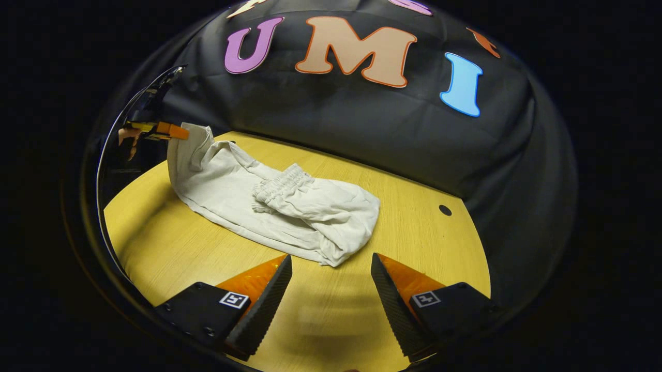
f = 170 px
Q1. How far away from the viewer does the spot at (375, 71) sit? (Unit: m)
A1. 0.394 m.

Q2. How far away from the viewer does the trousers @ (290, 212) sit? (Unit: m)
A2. 0.286 m.

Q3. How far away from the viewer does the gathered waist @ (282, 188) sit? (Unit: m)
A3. 0.326 m.

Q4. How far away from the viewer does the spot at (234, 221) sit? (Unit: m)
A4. 0.291 m.

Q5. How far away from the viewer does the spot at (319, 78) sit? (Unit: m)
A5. 0.450 m.

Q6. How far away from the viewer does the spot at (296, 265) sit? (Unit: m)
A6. 0.251 m.

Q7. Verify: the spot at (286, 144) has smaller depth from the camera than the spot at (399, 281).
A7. Nope.

